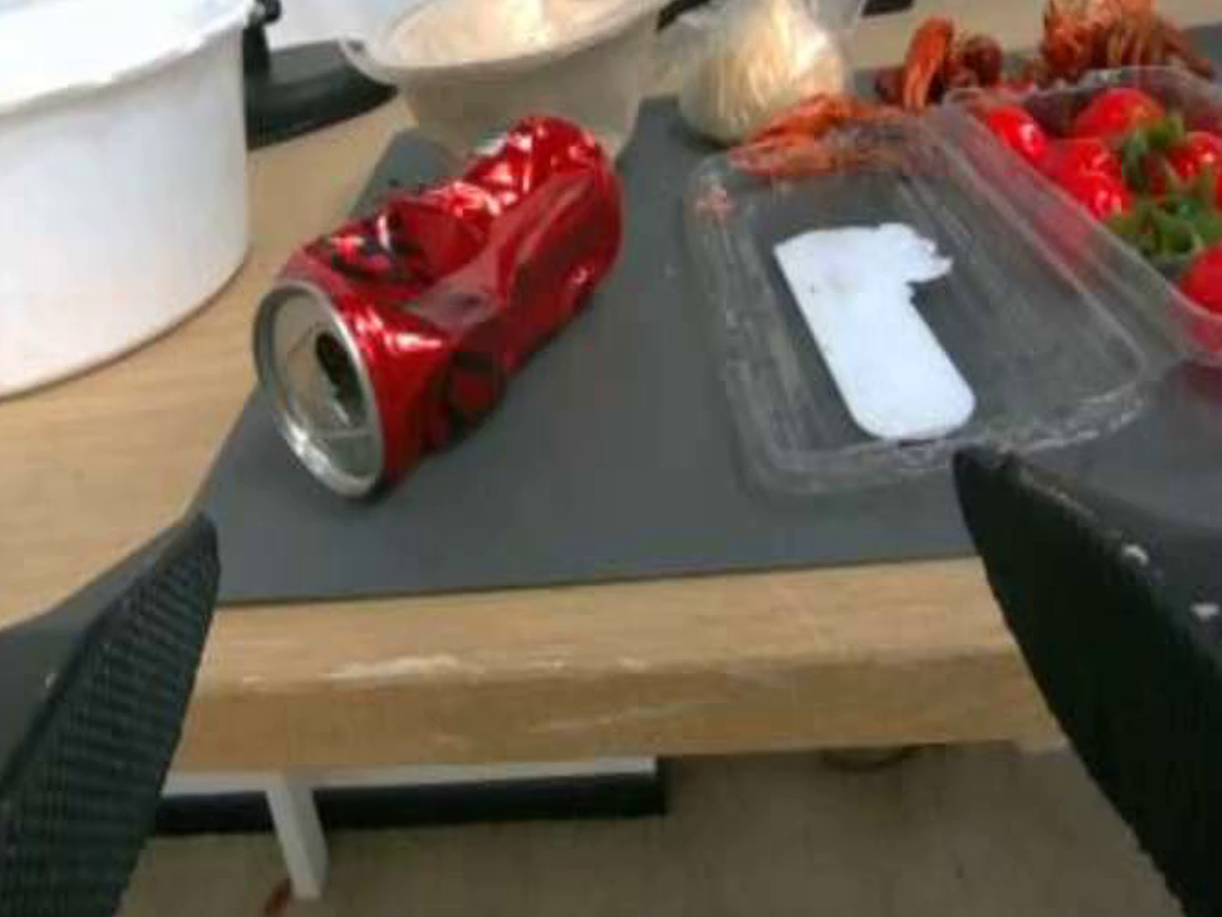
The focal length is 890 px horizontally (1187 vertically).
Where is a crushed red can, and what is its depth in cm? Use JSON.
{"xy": [394, 330], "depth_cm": 25.7}
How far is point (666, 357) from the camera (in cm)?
31.7
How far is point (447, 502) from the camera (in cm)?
27.4
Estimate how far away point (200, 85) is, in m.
0.38
